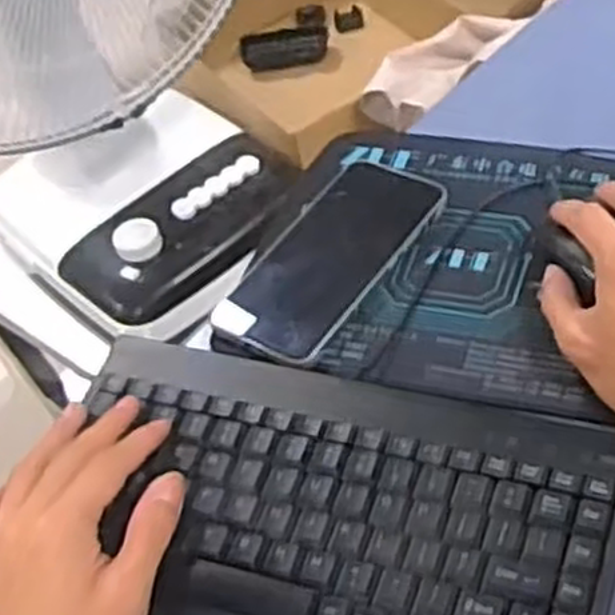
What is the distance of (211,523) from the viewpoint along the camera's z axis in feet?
1.544

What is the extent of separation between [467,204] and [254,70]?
2.209 feet

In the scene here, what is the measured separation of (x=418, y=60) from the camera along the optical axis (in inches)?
39.75

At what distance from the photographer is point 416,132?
0.677 m

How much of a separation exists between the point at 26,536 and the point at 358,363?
0.654 ft

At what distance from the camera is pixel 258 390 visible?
523 millimetres

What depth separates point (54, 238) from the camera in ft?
3.489

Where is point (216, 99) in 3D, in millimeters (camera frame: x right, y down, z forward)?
(-98, -229, 1129)

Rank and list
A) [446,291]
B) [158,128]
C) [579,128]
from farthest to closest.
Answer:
[158,128], [579,128], [446,291]

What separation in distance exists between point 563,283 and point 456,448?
12.0 centimetres

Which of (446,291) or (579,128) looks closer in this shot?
(446,291)

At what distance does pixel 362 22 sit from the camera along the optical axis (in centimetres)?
126.7

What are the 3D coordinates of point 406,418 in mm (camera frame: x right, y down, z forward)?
(50, 56, 489)

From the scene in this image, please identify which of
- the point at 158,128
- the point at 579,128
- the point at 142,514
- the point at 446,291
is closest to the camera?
the point at 142,514

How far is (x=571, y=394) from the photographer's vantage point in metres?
0.505

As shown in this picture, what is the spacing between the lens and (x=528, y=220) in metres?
0.590

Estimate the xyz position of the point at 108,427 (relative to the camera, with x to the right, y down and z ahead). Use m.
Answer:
(-0.101, 0.062, 0.508)

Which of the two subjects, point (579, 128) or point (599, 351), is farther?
point (579, 128)

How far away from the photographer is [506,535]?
0.434 meters

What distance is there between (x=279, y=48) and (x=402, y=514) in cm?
89.2

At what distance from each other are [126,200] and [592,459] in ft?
2.351

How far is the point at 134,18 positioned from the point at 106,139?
0.156 m
